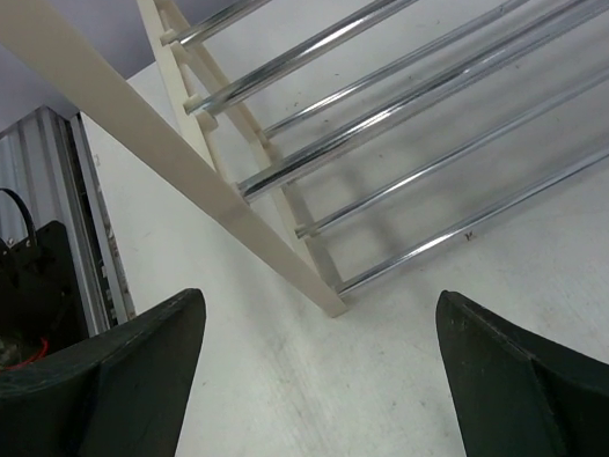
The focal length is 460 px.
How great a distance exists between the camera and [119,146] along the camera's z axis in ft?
1.733

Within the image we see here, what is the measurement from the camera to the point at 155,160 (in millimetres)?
158

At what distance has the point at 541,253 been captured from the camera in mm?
331

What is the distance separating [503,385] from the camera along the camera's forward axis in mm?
90

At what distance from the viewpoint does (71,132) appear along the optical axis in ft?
1.951

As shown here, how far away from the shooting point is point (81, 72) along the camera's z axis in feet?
0.402

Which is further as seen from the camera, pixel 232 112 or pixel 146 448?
pixel 232 112

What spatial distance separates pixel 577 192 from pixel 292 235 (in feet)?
0.731

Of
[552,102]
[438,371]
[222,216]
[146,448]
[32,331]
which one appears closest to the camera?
[146,448]

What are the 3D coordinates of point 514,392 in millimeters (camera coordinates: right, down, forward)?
(40, 31, 84)

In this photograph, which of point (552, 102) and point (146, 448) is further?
point (552, 102)

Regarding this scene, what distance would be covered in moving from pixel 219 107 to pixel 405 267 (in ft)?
0.664

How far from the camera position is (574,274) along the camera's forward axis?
1.040ft

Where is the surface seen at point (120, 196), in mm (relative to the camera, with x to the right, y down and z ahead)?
(-197, -35, 497)

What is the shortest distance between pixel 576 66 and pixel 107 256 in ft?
1.564

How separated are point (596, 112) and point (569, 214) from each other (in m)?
0.094

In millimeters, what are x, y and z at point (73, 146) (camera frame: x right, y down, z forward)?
(-289, -103, 579)

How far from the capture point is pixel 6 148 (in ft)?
1.952

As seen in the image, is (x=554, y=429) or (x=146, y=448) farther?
(x=146, y=448)

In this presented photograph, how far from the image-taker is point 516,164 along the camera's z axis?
36.4cm

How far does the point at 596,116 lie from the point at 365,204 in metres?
0.199

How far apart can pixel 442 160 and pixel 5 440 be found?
37.1cm

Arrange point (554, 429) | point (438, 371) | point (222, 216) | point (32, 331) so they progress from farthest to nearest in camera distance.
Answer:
point (32, 331) → point (438, 371) → point (222, 216) → point (554, 429)
